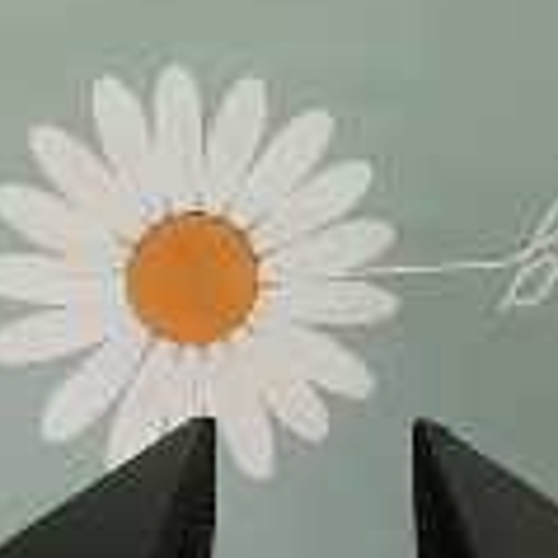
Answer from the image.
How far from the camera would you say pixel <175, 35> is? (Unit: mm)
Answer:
The depth is 322 millimeters.
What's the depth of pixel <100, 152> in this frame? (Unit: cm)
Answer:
I'd estimate 32.1 centimeters.
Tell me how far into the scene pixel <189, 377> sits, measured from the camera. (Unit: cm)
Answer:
Depth: 33.0 centimeters.
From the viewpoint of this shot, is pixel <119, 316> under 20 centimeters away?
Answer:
No.
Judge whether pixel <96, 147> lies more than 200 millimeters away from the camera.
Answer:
Yes.
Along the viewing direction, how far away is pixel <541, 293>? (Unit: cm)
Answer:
It's roughly 34.8 centimeters from the lens.
